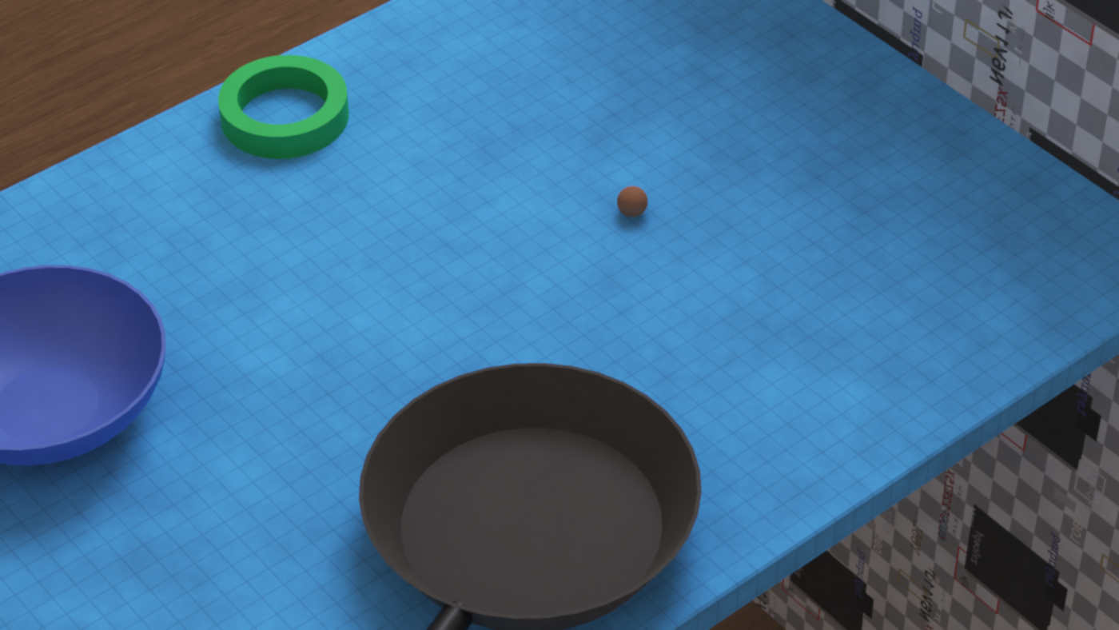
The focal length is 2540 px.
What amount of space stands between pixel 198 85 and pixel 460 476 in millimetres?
1818

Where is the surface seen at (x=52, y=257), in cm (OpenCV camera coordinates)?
(-40.3, -4.5, 202.0)

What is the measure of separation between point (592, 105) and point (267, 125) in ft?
0.899

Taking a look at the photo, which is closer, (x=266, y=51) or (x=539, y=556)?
(x=539, y=556)

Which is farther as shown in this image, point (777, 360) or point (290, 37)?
point (290, 37)

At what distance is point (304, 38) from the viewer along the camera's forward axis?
3624 millimetres

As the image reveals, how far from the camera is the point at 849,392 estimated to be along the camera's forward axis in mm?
1900

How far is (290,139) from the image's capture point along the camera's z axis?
6.853 ft

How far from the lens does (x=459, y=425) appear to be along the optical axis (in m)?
1.860

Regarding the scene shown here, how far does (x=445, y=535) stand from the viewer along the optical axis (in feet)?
5.907

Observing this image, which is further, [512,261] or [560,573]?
[512,261]

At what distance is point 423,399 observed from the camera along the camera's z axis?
184.2cm

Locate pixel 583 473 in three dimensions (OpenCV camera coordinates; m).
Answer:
(0.017, 0.115, 1.841)

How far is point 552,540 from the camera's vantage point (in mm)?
1795

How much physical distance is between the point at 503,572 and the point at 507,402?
0.484 feet

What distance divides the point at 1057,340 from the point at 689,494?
344 mm

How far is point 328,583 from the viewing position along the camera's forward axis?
5.827 feet
